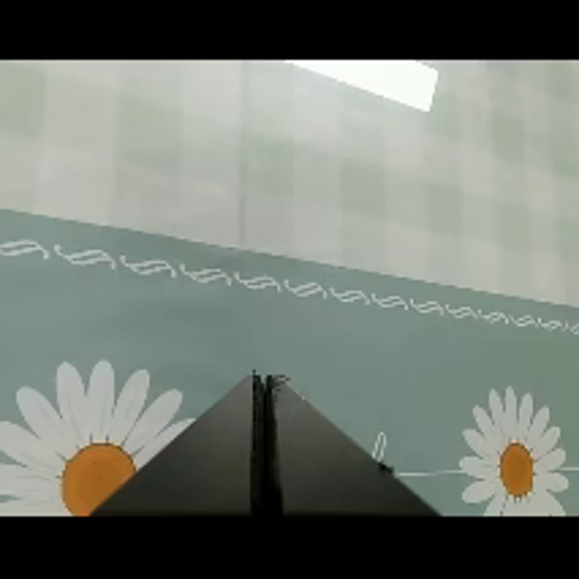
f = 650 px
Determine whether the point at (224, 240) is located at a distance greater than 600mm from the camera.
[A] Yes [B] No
B
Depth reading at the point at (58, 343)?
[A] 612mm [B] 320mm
B
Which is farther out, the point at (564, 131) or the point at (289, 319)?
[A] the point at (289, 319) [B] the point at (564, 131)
B
